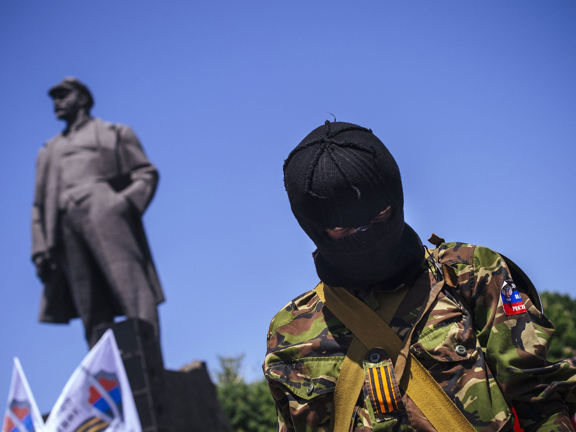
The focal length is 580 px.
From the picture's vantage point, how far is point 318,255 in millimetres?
2248

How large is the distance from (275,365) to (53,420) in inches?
158

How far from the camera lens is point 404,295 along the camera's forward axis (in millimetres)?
2037

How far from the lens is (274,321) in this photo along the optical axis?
2277 mm

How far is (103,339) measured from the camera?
18.5ft

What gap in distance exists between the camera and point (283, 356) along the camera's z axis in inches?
82.7

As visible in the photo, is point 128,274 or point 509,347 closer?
point 509,347

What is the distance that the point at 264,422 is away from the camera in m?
16.1

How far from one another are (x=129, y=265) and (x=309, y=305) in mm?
5460

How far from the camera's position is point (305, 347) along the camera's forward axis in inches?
82.0

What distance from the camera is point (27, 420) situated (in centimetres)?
577

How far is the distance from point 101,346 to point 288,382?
4.10 metres

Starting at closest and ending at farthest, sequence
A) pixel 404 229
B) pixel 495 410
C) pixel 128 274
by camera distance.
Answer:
pixel 495 410 < pixel 404 229 < pixel 128 274

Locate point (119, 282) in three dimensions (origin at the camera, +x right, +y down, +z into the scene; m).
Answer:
(-2.10, 0.83, 7.20)

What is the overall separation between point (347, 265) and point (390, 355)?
343 millimetres

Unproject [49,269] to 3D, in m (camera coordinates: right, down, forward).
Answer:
(-3.17, 0.72, 7.68)

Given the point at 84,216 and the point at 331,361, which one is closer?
the point at 331,361

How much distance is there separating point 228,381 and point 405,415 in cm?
2091

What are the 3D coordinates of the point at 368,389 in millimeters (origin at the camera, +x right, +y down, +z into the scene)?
(267, 577, 1916)

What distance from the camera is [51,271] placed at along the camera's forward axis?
7.70m

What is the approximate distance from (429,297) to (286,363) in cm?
56

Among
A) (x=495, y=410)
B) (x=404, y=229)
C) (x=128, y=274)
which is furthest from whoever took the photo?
(x=128, y=274)

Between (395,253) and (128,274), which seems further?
(128,274)
